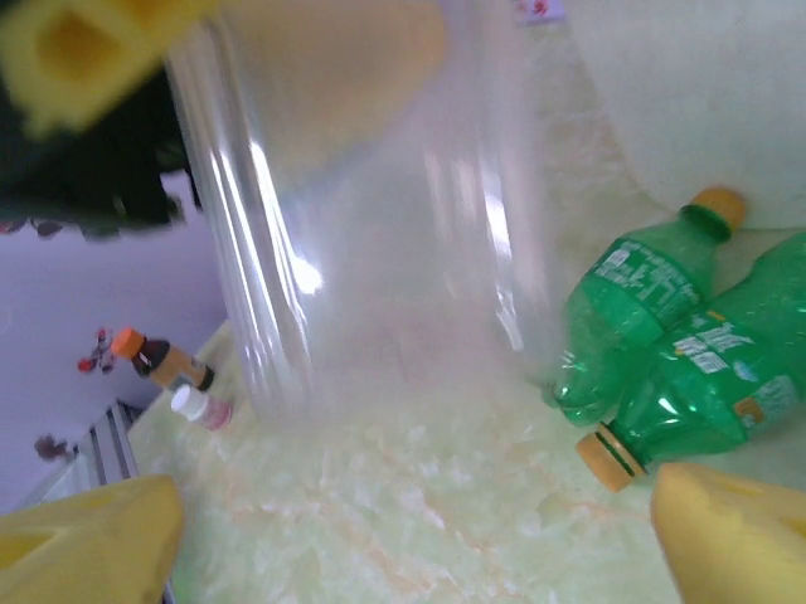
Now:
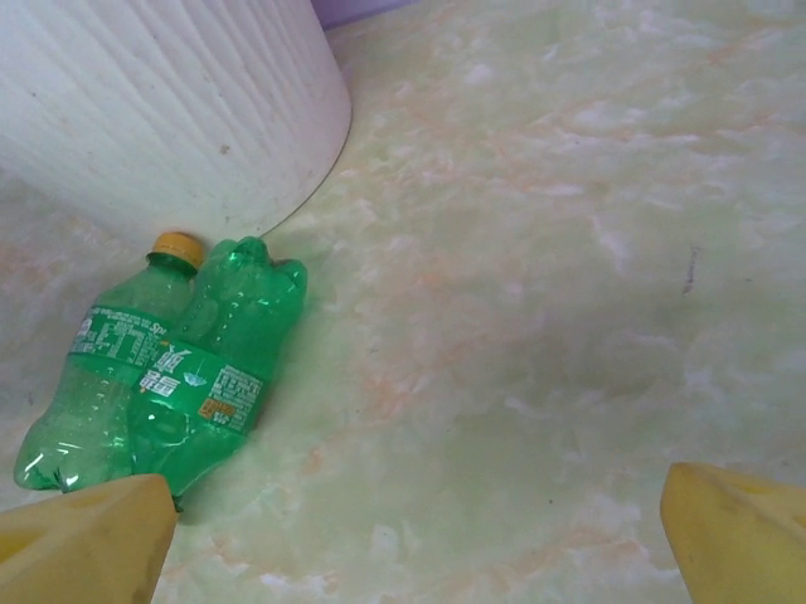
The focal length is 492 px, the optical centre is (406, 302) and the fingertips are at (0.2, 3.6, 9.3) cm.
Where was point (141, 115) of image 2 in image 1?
out of view
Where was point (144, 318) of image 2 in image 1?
[681, 275]
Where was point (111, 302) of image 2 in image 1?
[654, 245]
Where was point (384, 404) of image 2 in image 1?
out of view
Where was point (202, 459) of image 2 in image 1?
[696, 445]
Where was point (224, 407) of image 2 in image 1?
[758, 413]
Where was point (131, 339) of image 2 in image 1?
[662, 290]
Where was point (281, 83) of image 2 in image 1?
out of view
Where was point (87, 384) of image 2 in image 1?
[608, 315]
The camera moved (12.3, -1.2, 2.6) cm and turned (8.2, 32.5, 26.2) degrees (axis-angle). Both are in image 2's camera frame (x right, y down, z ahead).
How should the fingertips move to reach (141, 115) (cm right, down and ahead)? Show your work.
In image 1: out of view, so can't triangulate
Depth ~ 24.7 cm
Right of the camera ~ -13.5 cm
Down from the camera ~ -9.6 cm
From the fingertips = (right, down, depth) - fingertips = (-13.5, -9.6, 24.7) - (0.2, 3.6, 9.3) = (-13.7, -13.2, 15.4) cm
Between the fingers? no
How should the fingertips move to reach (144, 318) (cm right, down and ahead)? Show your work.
In image 1: (681, 275)
Lens distortion: small
With the camera's turn undone = (681, 275) rotated by (-8.2, -32.5, -26.2) degrees = (366, 300)
Parallax in x = 366 - 144 = 222 px
Pixels from centre = 366 - 406 = -40 px
Depth = (focal length * move right - pixels from centre * move ahead) / parallax = (492 * 12.3 - (-40) * 2.6) / 222 = (6051.6 - (-104)) / 222 = 6155.6 / 222 = 27.7 cm
Right of the camera = (x - centre x) * depth / focal length = (144 - 406) * 27.7 / 492 = -14.8 cm
Down from the camera = (y - centre y) * depth / focal length = (318 - 302) * 27.7 / 492 = 0.9 cm
From the fingertips = (right, down, depth) - fingertips = (-14.8, 0.9, 27.7) - (0.2, 3.6, 9.3) = (-15.0, -2.7, 18.4) cm
Between the fingers? no
